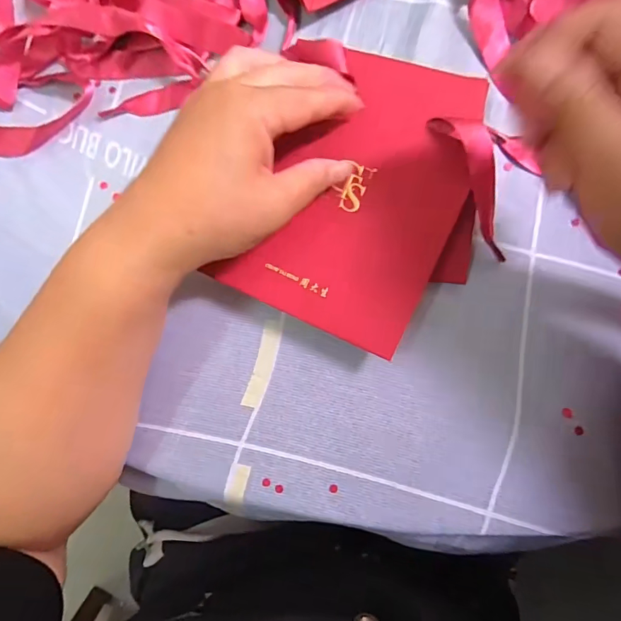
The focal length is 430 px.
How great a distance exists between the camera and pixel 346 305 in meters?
0.25

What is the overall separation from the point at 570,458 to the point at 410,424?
0.10 metres

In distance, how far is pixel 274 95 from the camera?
200 millimetres

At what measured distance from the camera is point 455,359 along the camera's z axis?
10.68 inches

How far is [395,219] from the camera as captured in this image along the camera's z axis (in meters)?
0.26

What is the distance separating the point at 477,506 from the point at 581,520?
0.192ft

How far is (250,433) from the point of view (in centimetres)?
26.9

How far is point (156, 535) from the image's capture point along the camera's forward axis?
45.8cm

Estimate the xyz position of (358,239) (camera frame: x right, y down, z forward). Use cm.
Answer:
(2.9, -4.3, 25.8)

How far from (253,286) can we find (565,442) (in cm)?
21.3

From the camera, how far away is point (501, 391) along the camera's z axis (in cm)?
26.7

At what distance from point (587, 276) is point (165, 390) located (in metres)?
0.28

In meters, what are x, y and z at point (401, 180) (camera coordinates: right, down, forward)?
(0.056, -0.079, 0.260)

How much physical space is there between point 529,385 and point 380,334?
103 millimetres

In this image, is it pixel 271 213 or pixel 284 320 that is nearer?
pixel 271 213

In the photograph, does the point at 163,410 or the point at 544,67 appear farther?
the point at 163,410

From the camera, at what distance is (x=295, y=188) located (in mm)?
216

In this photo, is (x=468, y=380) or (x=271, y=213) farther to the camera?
(x=468, y=380)

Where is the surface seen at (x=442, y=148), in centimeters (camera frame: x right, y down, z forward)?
(8.0, -9.7, 25.7)

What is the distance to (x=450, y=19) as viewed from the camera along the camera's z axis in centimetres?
30.8

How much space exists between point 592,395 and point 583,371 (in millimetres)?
16
